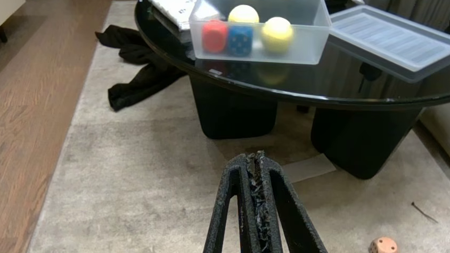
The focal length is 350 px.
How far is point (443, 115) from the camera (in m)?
1.10
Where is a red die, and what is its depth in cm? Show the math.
Pixel: (214, 30)
Edges: (214, 20), (214, 52)
Apparent size = 52 - 20 = 32 px
Physical size ≈ 5.6 cm
Depth = focal length * physical size / apparent size = 350 * 5.6 / 32 = 61.2 cm
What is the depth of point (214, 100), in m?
1.04
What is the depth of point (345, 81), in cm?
61.4
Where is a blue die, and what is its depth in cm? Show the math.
Pixel: (240, 33)
Edges: (238, 55), (241, 25)
Apparent size = sqrt((241 - 238)^2 + (55 - 25)^2) = 30 px
Physical size ≈ 5.4 cm
Depth = focal length * physical size / apparent size = 350 * 5.4 / 30 = 63.0 cm
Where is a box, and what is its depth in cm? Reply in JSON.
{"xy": [301, 8], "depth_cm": 72.5}
